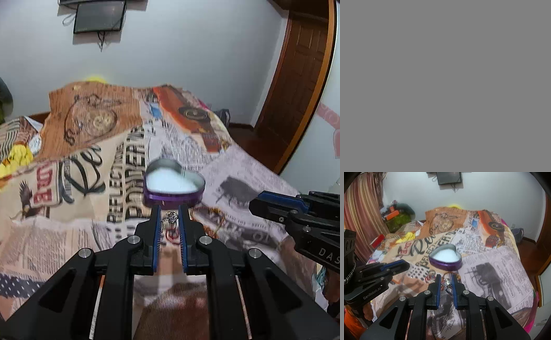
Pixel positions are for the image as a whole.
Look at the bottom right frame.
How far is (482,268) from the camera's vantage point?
0.727 feet

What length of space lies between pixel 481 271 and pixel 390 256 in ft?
1.46

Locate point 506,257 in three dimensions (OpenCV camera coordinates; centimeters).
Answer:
(22.7, -0.1, 23.1)

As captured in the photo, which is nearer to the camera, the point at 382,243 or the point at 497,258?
the point at 497,258

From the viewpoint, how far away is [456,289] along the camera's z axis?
84 millimetres

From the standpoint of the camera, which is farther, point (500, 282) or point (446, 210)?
point (446, 210)

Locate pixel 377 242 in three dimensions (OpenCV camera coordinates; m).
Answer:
(-1.004, -0.229, 0.859)

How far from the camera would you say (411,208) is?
133.1cm

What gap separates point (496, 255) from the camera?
0.814 feet

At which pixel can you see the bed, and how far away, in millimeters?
(505, 262), 213 millimeters

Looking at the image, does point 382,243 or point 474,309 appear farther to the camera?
point 382,243

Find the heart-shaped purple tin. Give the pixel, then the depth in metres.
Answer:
(446,258), 0.245 metres

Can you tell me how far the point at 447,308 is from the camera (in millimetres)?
137

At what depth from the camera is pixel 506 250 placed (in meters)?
0.26

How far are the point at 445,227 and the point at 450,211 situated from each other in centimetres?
23.0

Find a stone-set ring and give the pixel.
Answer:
(447, 284)

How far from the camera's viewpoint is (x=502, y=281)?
0.17 m

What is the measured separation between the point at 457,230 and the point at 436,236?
12.0cm

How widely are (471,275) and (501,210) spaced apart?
1511 mm

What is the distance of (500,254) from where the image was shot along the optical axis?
0.818 ft
